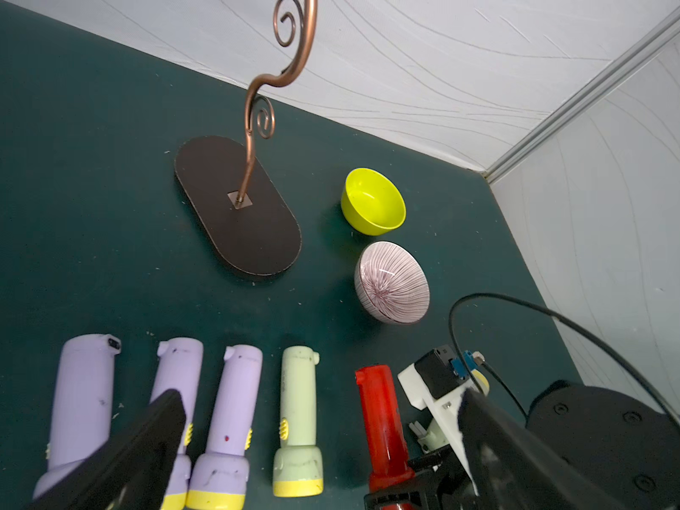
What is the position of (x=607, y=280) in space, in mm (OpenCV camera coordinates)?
(538, 48, 619)

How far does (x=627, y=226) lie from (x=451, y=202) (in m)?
0.325

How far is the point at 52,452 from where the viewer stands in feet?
0.612

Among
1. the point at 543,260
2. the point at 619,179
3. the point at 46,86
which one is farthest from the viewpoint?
the point at 543,260

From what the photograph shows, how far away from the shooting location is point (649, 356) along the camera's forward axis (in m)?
0.559

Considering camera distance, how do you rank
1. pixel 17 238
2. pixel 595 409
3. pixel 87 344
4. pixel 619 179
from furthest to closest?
pixel 619 179
pixel 17 238
pixel 87 344
pixel 595 409

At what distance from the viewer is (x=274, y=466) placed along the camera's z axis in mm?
261

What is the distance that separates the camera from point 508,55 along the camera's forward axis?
564mm

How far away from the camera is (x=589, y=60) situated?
609mm

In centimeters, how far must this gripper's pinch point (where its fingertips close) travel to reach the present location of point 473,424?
4.5

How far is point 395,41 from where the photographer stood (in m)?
0.500

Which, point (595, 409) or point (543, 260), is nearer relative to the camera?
point (595, 409)

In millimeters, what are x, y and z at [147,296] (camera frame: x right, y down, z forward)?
(-200, 40, 285)

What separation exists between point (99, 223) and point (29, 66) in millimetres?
234

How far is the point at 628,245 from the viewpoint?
596 millimetres

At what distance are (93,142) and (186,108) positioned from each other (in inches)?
5.48

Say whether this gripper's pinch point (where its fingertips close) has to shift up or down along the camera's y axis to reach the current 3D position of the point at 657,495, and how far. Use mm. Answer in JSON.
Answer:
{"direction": "down", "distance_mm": 46}

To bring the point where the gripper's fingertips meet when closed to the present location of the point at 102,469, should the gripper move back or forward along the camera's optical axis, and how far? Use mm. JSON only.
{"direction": "back", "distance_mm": 40}

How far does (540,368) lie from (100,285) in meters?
0.666

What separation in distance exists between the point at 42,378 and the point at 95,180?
20.0 cm

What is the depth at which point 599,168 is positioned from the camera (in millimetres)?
648

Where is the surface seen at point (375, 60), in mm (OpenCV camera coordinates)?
(64, -335, 521)

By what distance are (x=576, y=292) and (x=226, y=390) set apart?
73.9 centimetres

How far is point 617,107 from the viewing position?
63.0cm

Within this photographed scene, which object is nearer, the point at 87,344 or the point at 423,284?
the point at 87,344

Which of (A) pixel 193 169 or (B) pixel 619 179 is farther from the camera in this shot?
(B) pixel 619 179

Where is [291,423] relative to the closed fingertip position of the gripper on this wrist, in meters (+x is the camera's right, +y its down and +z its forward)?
(-0.040, 0.099, 0.173)
